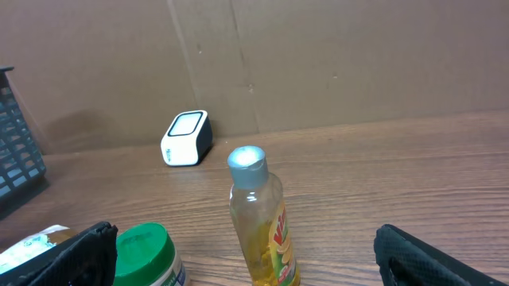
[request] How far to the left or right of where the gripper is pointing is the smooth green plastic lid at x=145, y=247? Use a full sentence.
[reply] The side-to-side move that centers the gripper on the smooth green plastic lid at x=145, y=247 is 0.105 m to the left.
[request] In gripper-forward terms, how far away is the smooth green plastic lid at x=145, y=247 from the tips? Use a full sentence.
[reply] Depth-wise, along the approach, the smooth green plastic lid at x=145, y=247 lies in front of the fingers by 0.114 m.
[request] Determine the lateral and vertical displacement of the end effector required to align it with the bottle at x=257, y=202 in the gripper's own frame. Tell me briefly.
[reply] Move 0.004 m to the right and 0.062 m down.
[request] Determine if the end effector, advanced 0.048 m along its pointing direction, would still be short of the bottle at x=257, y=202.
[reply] yes
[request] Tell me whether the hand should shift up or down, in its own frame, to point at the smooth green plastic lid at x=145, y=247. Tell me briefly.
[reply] Move down.
